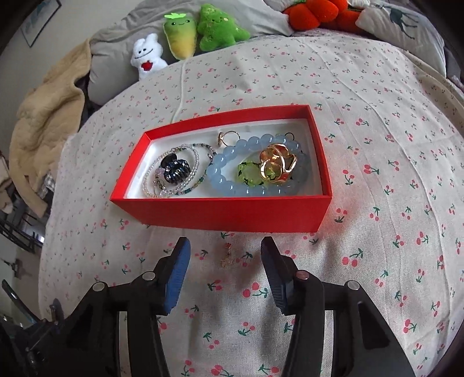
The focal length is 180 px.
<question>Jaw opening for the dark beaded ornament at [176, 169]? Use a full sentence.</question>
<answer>Side to side, the width of the dark beaded ornament at [176, 169] is about 0.9 inches.</answer>
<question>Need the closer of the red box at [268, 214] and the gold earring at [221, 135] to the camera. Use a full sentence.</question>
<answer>For the red box at [268, 214] versus the gold earring at [221, 135], closer to the camera is the red box.</answer>
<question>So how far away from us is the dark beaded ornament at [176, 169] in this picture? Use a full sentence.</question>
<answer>In camera coordinates, the dark beaded ornament at [176, 169] has a depth of 5.8 inches.</answer>
